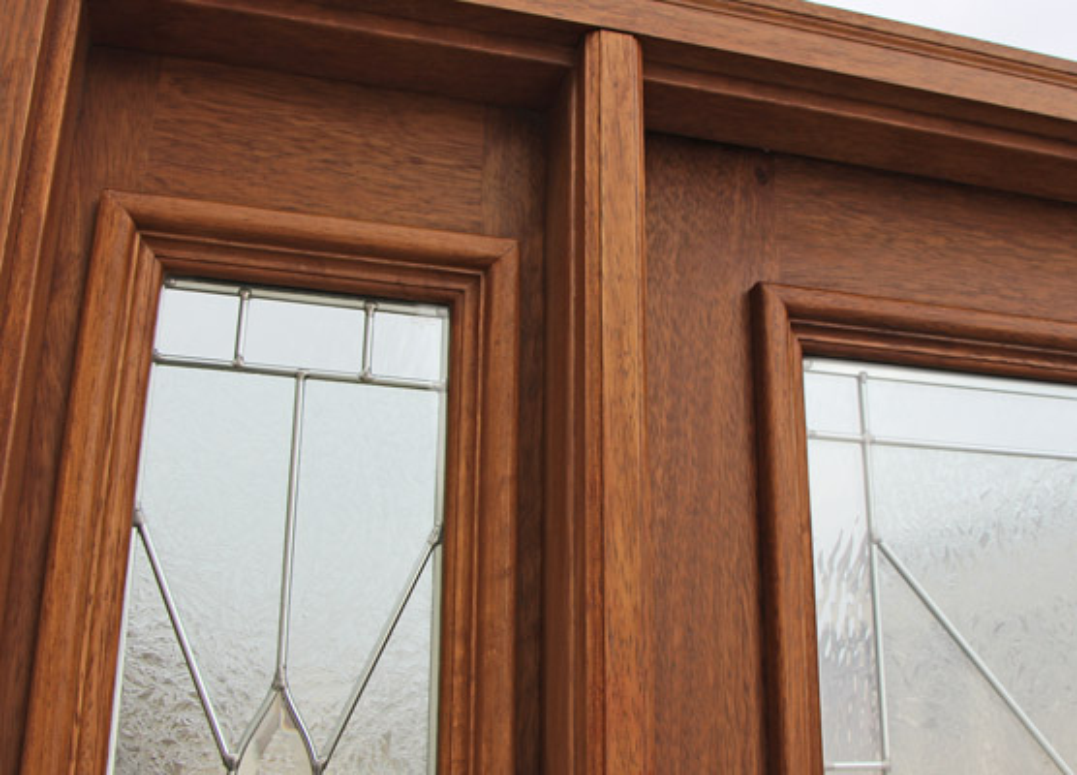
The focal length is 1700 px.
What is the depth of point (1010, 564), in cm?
132.1
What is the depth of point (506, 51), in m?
1.20
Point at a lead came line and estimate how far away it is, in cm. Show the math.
Location: (872, 566)
Endpoints: (861, 372), (884, 760)
Size in pixels = √((884 - 861)² + (760 - 372)²) = 389 px
Actual size ≈ 29.0 cm
Depth = focal length × actual size / size in pixels = 1700 × 29.0 / 389 = 126.7 cm
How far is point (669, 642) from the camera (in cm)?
118.3
